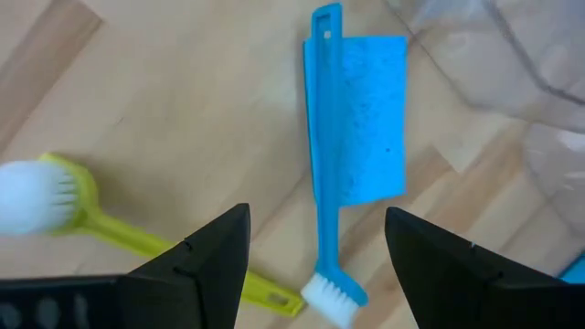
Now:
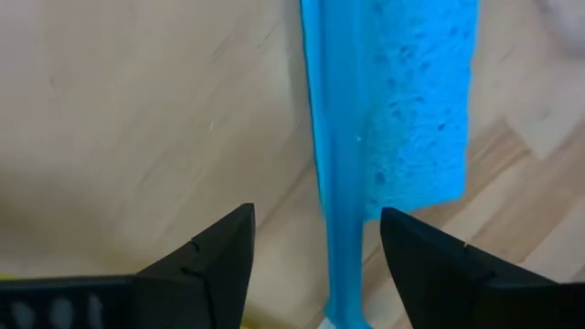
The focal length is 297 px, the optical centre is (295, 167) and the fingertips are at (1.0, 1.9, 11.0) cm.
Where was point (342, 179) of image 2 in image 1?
[327, 178]
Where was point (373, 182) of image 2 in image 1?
[346, 183]
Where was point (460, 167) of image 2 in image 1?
[401, 175]
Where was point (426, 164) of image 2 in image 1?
[379, 173]
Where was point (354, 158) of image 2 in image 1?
[334, 166]
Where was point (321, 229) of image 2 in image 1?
[314, 211]
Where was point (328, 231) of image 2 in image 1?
[318, 214]
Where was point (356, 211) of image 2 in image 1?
[335, 201]
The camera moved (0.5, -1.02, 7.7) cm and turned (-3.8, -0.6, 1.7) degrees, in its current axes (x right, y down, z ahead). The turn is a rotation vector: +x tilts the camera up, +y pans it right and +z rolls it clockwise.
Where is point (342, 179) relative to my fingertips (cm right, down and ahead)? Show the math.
In image 1: (327, 178)
Lens distortion: small
Without the rotation = (327, 178) rotated by (3.8, 0.6, -1.7) degrees = (330, 157)
Parallax in y = 157 − 179 = -22 px
Pixels from centre = 157 − 167 = -10 px
Depth = (focal length × move down − pixels from centre × move ahead) ÷ parallax = (297 × (-1.02) − (-10) × 7.7) ÷ (-22) = (-302.94 − (-77)) ÷ (-22) = -225.94 ÷ (-22) = 10.3 cm
Right of the camera = (x − centre x) × depth ÷ focal length = (342 − 295) × 10.3 ÷ 297 = 1.6 cm
Down from the camera = (y − centre y) × depth ÷ focal length = (179 − 167) × 10.3 ÷ 297 = 0.4 cm
From the fingertips = (right, down, depth) − fingertips = (1.6, 0.4, 10.3) − (1.0, 1.9, 11.0) = (0.6, -1.5, -0.7) cm
Between the fingers? maybe
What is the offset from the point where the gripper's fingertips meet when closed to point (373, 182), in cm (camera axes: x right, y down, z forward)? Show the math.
In image 1: (346, 183)
Lens distortion: small
Without the rotation = (346, 183) rotated by (3.8, 0.6, -1.7) degrees = (349, 162)
Parallax in x = 349 − 373 = -24 px
Pixels from centre = 349 − 295 = 54 px
Depth = (focal length × move right − pixels from centre × move ahead) ÷ parallax = (297 × 0.5 − 54 × 7.7) ÷ (-24) = (148.5 − 415.8) ÷ (-24) = -267.3 ÷ (-24) = 11.1 cm
Right of the camera = (x − centre x) × depth ÷ focal length = (373 − 295) × 11.1 ÷ 297 = 2.9 cm
Down from the camera = (y − centre y) × depth ÷ focal length = (182 − 167) × 11.1 ÷ 297 = 0.6 cm
From the fingertips = (right, down, depth) − fingertips = (2.9, 0.6, 11.1) − (1.0, 1.9, 11.0) = (1.9, -1.3, 0.1) cm
Between the fingers? maybe
